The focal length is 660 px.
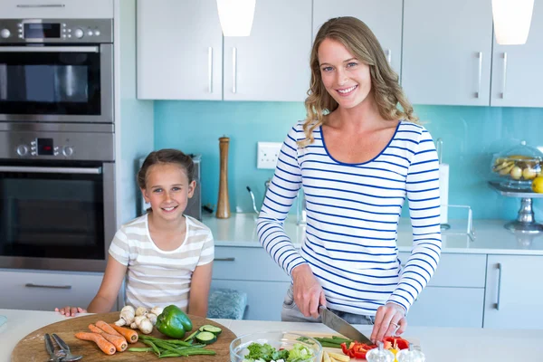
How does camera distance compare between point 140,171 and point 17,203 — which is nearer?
point 140,171

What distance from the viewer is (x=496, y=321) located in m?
2.70

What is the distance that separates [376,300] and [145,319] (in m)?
0.56

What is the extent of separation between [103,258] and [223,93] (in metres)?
0.86

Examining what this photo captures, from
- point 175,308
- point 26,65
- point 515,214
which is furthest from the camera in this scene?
point 515,214

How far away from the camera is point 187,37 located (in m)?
2.81

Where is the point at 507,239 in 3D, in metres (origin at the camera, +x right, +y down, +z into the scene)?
(1.00, 0.25, 2.80)

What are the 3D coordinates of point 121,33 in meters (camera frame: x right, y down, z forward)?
(-0.59, -0.58, 2.61)

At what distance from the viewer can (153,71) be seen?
9.30ft

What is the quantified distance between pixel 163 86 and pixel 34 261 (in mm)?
910

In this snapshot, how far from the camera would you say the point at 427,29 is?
9.05ft

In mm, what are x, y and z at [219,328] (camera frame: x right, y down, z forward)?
(-119, 336, 1505)

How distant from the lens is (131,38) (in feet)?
9.04

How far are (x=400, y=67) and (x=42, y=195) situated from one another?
1.58 metres

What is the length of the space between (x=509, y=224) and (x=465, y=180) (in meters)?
0.30

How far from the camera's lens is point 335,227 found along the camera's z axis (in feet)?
5.30

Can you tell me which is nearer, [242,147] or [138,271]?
[138,271]

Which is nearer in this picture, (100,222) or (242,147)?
(100,222)

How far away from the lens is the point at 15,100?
8.73 feet

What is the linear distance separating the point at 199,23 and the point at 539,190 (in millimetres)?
1626

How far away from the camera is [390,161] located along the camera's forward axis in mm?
1572

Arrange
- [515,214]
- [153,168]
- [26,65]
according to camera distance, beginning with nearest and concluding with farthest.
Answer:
[153,168]
[26,65]
[515,214]

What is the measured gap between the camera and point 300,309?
154 cm
